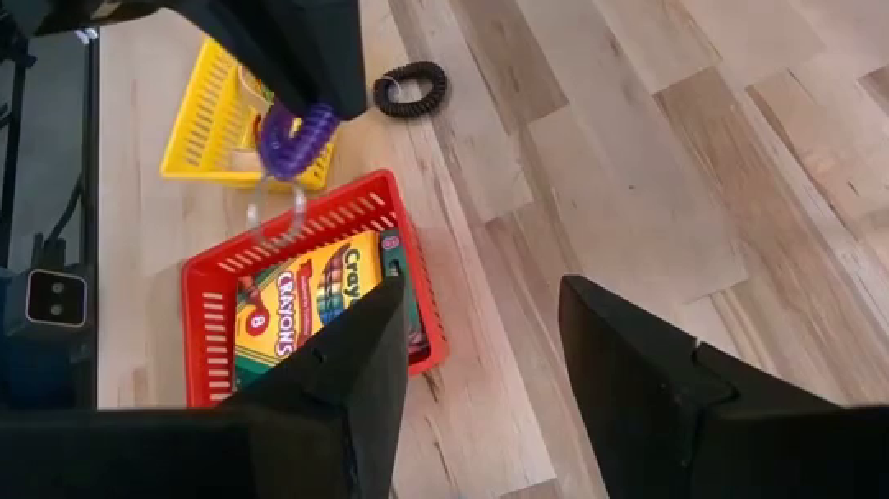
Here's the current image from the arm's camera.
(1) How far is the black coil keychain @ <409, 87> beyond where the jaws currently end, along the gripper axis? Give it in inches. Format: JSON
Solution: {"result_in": 11.8}
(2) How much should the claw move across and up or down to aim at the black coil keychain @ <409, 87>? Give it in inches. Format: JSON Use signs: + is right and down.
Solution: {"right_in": -1.4, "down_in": 0.0}
